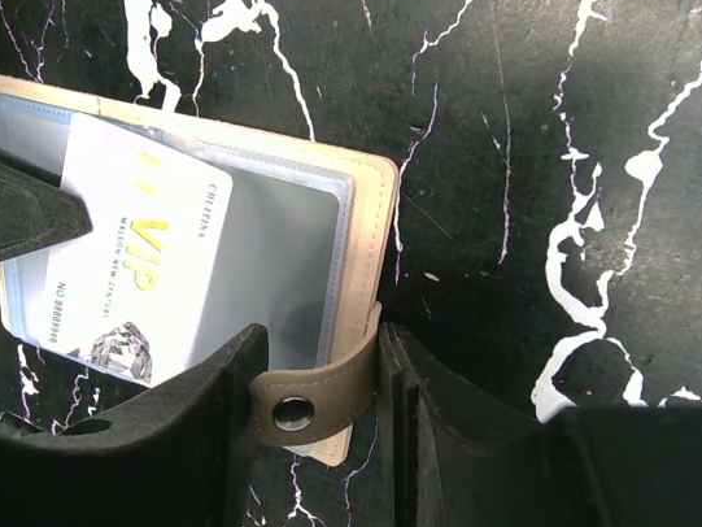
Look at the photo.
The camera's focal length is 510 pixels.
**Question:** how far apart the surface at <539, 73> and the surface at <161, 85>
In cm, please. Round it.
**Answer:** Roughly 11 cm.

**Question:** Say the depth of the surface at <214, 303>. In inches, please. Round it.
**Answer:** Roughly 6 in.

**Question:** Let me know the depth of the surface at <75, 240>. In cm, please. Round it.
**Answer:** Roughly 17 cm.

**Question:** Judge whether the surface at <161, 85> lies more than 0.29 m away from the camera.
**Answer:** No.

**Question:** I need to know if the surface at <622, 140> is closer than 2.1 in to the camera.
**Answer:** No.

